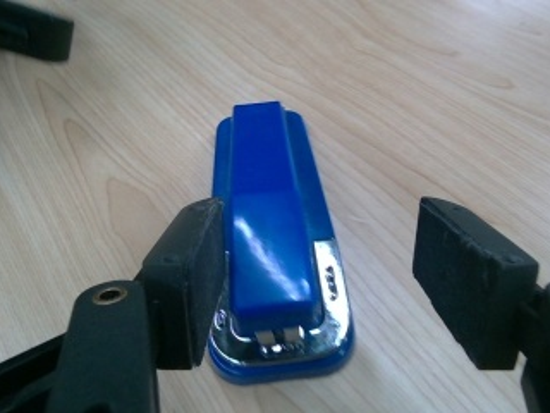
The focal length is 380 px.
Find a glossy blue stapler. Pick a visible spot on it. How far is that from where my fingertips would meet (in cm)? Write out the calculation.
Where the fingertips would meet: pixel (321, 228), depth ≈ 11.2 cm
Glossy blue stapler: pixel (281, 338), depth ≈ 12.2 cm
Forward = object depth - fingertip depth = 12.2 - 11.2 = 1.0 cm
Right of the fingertips ≈ -1.2 cm
Down from the fingertips ≈ 3.7 cm
Total distance = √(forward² + right² + down²) = √(1.0² + (-1.2)² + 3.7²) = 4.0 cm
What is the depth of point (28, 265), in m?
0.17
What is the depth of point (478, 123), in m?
0.21
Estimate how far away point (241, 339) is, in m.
0.14
